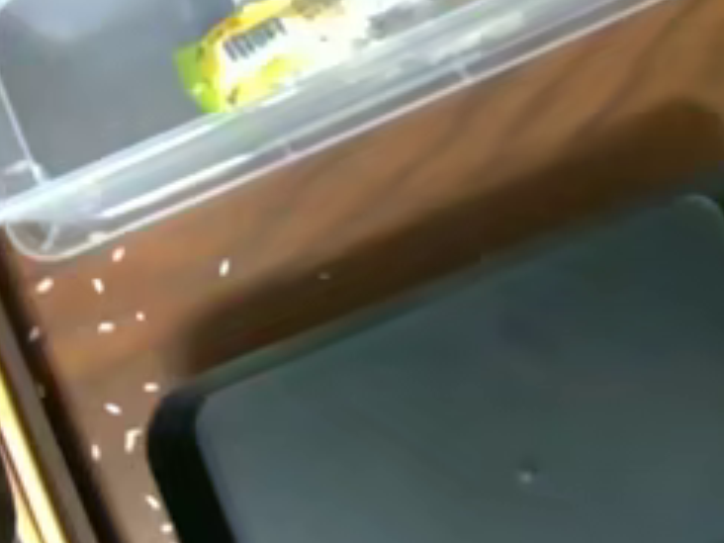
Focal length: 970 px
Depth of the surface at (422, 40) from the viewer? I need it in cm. 34.1 centimeters
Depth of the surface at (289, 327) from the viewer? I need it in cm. 42.3 centimeters
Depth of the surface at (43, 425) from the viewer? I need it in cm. 42.2 centimeters
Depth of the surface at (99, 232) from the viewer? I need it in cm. 42.8 centimeters
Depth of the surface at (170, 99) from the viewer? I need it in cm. 42.6 centimeters
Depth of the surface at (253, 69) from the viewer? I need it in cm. 39.0 centimeters
